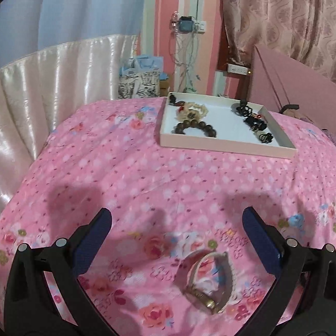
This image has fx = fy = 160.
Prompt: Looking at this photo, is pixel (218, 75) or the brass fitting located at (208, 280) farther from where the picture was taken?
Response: pixel (218, 75)

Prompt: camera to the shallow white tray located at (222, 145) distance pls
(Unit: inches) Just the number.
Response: 12.4

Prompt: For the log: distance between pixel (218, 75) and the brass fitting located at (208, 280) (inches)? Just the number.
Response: 47.0

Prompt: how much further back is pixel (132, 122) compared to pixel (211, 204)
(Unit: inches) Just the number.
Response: 5.1

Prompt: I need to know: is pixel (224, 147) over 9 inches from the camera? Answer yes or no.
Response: Yes

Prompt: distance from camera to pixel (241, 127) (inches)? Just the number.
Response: 15.7

